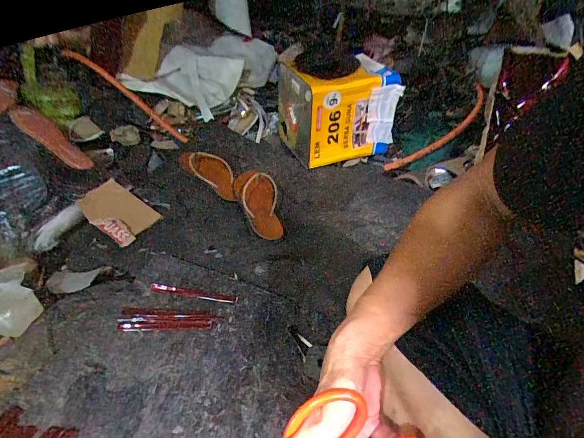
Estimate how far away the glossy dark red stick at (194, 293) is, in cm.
59.9
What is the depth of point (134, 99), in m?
0.98
